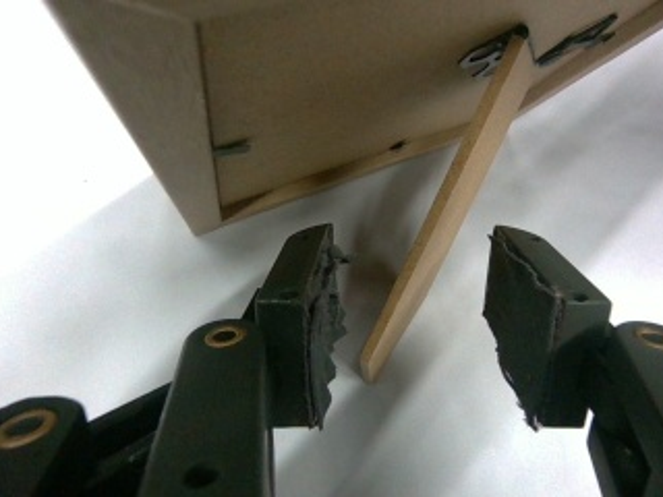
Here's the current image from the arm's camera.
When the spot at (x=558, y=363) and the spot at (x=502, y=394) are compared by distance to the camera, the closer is the spot at (x=558, y=363).
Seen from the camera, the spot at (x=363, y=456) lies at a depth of 11.6cm.
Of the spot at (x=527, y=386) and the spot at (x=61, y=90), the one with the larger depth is the spot at (x=61, y=90).
